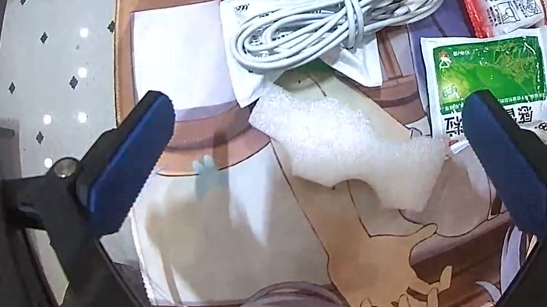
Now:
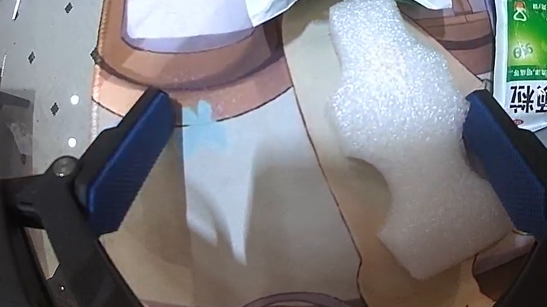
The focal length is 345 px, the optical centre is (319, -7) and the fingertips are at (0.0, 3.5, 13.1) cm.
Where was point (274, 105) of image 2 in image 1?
[258, 155]
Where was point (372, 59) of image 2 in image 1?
[327, 120]
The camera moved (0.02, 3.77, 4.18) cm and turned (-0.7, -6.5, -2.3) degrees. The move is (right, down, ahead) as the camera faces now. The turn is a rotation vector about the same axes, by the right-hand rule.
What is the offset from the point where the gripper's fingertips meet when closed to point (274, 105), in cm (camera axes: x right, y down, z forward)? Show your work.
Match in image 1: (258, 155)
Lens distortion: too large to triangulate
Estimated depth ≈ 11.3 cm
Right of the camera ≈ -1.6 cm
Down from the camera ≈ 3.8 cm
Offset = (right, down, depth) - fingertips = (-1.6, 3.8, 11.3) - (0.0, 3.5, 13.1) = (-1.6, 0.3, -1.8) cm
Would closing now pinch that exact spot? yes
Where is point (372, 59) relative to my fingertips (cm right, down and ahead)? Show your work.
Match in image 1: (327, 120)
Lens distortion: too large to triangulate
Estimated depth ≈ 11.3 cm
Right of the camera = (x - centre x) · depth / focal length = (372 - 319) · 11.3 / 345 = 1.7 cm
Down from the camera = (y - centre y) · depth / focal length = (59 - (-7)) · 11.3 / 345 = 2.2 cm
Offset = (right, down, depth) - fingertips = (1.7, 2.2, 11.3) - (0.0, 3.5, 13.1) = (1.7, -1.3, -1.8) cm
Would closing now pinch that exact spot? maybe
